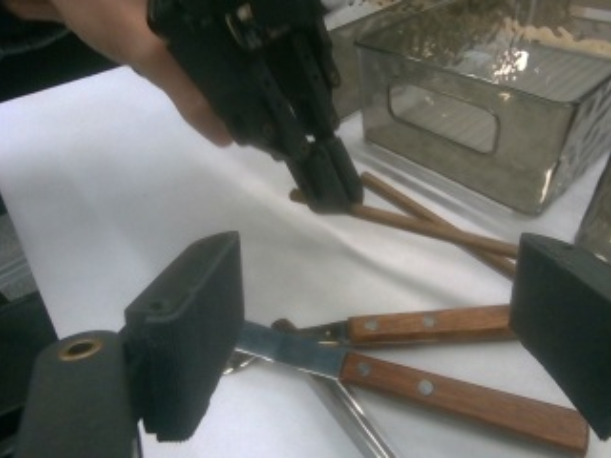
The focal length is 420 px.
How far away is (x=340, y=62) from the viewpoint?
0.319 metres

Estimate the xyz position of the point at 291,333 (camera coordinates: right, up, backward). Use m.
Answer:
(-0.007, -0.052, -0.207)

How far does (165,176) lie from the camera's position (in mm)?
331

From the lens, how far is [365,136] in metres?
0.326

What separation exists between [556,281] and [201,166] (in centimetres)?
29.2

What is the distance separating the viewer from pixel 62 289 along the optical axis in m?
0.258

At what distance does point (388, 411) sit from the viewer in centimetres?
17.5

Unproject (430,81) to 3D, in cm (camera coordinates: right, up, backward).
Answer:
(7.5, 8.9, -24.3)

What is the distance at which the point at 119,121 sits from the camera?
1.343 feet

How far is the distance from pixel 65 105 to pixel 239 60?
1.193 ft

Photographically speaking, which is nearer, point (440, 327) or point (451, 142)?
point (440, 327)

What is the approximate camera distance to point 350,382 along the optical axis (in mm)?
176

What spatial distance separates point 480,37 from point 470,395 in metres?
0.344

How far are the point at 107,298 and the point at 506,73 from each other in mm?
381

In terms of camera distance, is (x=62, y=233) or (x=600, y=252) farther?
(x=62, y=233)

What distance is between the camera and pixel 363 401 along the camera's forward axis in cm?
17.9

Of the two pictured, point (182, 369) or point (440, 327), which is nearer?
point (182, 369)

